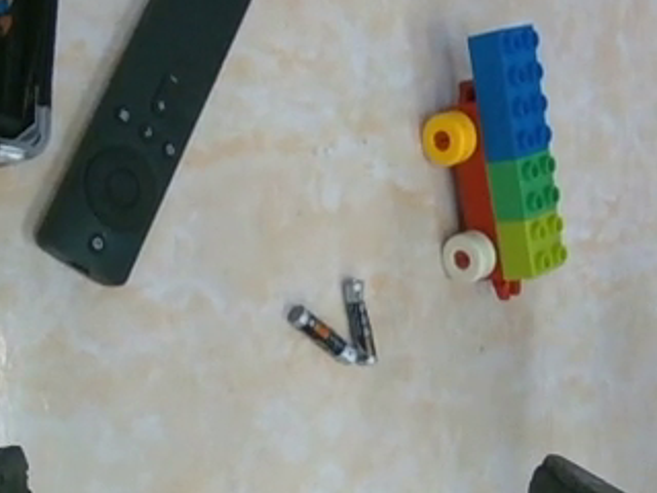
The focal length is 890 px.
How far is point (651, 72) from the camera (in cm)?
63.8
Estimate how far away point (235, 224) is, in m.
0.394
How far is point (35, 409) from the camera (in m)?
0.336
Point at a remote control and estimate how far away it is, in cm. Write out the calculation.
Pixel: (118, 175)
Opposite edges: (109, 86), (193, 125)
Apparent size = √((193 - 109)² + (125 - 86)²) = 93 px
Physical size ≈ 3.8 cm
Depth = focal length · physical size / apparent size = 890 · 3.8 / 93 = 36.4 cm
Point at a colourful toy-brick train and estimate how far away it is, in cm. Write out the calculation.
Pixel: (487, 136)
Opposite edges: (473, 38), (507, 299)
Apparent size = √((507 - 473)² + (299 - 38)²) = 263 px
Physical size ≈ 14.0 cm
Depth = focal length · physical size / apparent size = 890 · 14.0 / 263 = 47.4 cm
